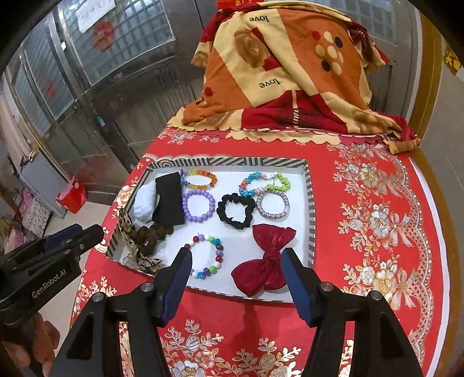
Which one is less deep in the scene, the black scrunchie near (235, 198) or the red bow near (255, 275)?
red bow

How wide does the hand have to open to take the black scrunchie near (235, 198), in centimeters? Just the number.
6.2

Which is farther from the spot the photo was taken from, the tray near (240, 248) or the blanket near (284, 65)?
blanket

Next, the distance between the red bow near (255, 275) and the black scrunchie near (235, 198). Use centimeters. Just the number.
13.4

